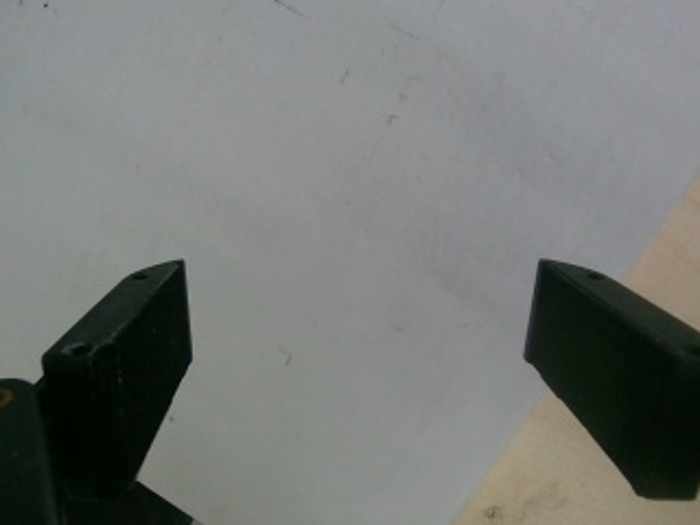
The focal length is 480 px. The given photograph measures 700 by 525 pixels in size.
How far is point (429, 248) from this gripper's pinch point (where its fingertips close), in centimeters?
10.0

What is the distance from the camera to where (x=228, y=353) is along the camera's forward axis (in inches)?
8.67

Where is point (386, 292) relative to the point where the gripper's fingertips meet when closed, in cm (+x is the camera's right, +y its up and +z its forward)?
(1.5, -0.6, 9.7)

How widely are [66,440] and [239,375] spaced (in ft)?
0.521

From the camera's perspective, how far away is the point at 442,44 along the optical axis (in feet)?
0.647

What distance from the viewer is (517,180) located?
200mm

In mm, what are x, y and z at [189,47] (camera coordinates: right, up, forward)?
(-72, 97, 208)

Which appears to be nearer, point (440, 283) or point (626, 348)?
point (626, 348)

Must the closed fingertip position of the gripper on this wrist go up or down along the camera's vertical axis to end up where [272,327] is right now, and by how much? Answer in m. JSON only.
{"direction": "down", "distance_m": 0.023}

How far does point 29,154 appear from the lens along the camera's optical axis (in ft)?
0.726

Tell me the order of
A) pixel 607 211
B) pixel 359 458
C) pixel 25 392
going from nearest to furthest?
pixel 25 392, pixel 607 211, pixel 359 458

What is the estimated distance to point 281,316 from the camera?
8.50 inches

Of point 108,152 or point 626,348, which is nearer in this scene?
point 626,348

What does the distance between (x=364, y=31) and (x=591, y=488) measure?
0.737 feet

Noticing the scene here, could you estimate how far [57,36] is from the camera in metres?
0.214

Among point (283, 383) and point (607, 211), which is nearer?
point (607, 211)

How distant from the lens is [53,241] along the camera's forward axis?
0.224 meters

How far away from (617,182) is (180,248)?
0.188 m

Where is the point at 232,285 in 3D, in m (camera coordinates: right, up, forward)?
(-0.054, -0.011, 0.217)

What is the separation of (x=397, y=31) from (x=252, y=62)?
0.207 feet

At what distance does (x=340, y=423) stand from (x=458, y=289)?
3.18 inches

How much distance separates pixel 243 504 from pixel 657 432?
0.205m

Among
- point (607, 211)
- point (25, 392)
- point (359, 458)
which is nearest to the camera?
point (25, 392)

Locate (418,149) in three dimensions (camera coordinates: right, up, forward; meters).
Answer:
(0.029, 0.047, 0.202)

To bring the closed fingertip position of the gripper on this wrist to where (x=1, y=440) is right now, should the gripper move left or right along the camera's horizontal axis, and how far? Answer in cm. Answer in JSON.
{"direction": "left", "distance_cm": 4.2}

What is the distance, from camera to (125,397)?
0.225 ft

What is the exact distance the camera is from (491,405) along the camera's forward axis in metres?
0.210
